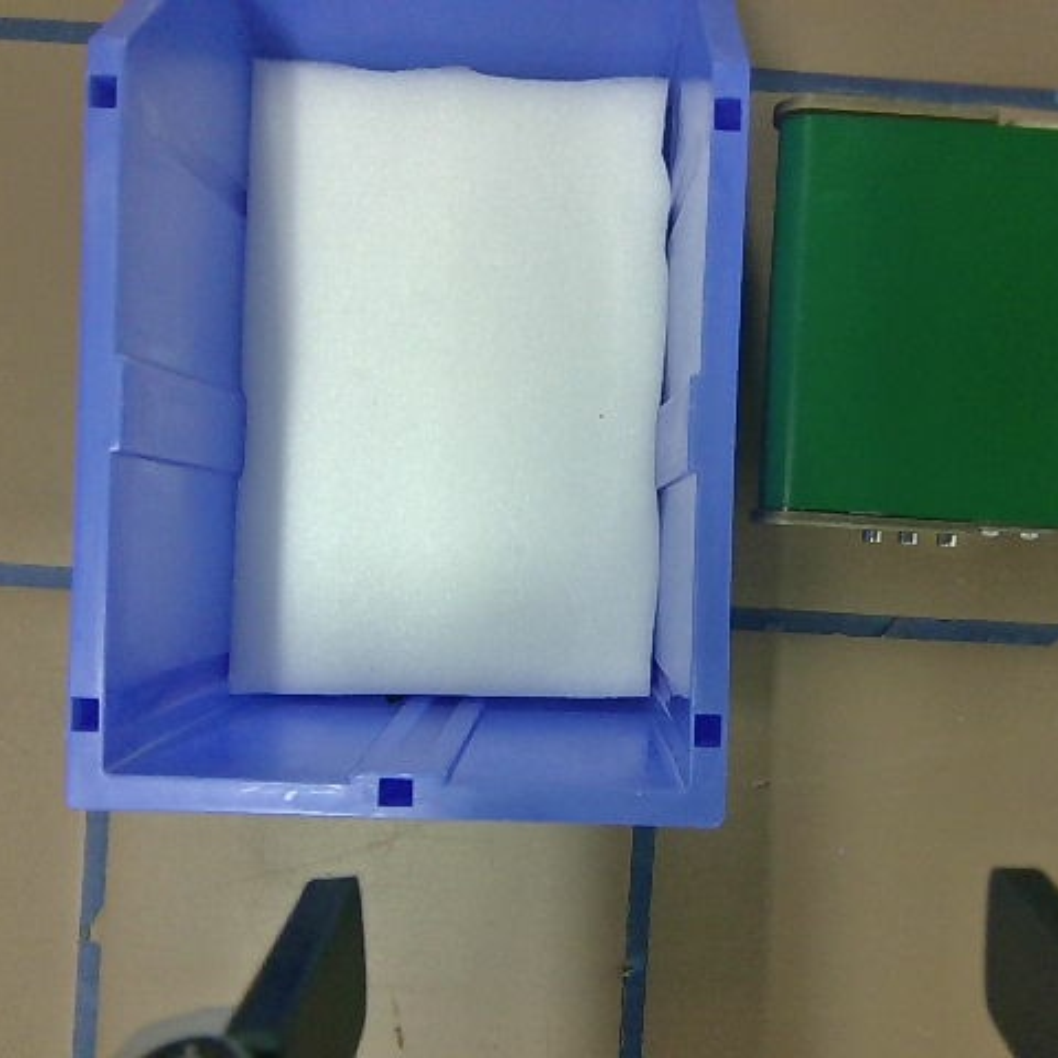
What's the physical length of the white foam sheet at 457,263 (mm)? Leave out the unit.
251
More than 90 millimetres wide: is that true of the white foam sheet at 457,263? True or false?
True
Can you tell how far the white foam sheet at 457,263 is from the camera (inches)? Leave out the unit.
16.2
